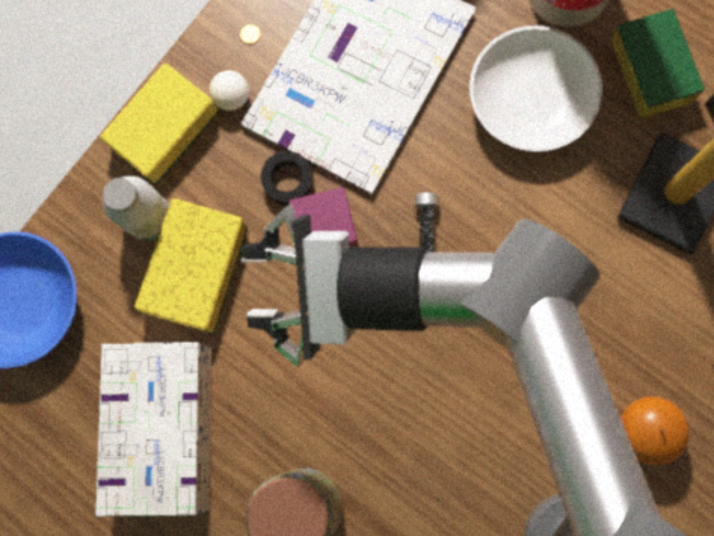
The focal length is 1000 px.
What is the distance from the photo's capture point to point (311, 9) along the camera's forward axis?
103.5 cm

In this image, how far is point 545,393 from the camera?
0.621 metres

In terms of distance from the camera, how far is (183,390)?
92.6 cm

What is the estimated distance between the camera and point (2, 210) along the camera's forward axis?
1.828m

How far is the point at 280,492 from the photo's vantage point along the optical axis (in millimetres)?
824

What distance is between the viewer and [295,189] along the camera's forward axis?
3.272 ft

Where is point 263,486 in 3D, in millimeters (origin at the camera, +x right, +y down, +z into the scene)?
(-77, 179, 827)

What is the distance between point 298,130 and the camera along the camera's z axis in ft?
3.329

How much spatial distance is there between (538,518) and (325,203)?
35.2 cm

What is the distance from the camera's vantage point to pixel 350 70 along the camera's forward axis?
3.354ft

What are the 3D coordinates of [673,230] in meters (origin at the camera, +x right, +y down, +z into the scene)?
(0.310, -0.037, 0.975)

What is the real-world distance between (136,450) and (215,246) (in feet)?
0.671

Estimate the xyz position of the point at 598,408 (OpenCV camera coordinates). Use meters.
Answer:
(0.146, 0.085, 0.608)

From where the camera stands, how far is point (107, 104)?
6.071 ft
